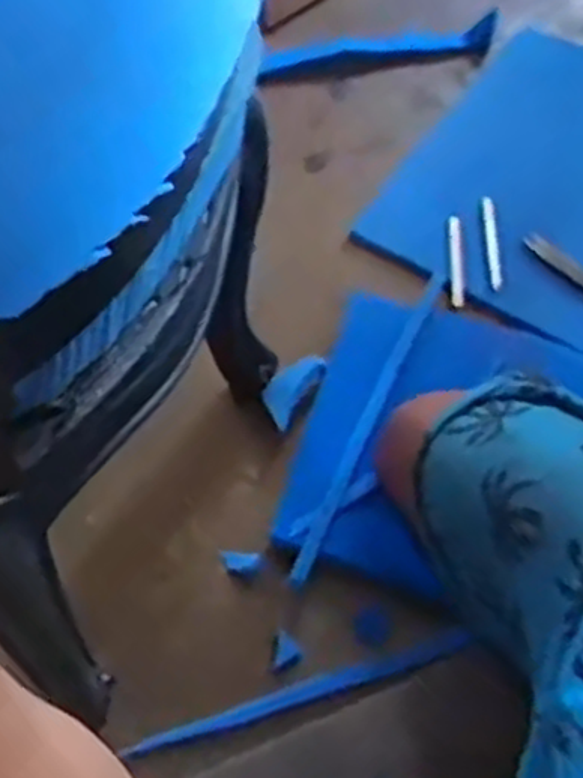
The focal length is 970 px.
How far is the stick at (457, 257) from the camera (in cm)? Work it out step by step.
Edge pixels: (454, 215), (457, 309)
Physical size ≈ 10.0 cm
Apparent size = √((457 - 454)² + (309 - 215)²) = 94 px
Depth = focal length · physical size / apparent size = 970 · 10.0 / 94 = 103.2 cm
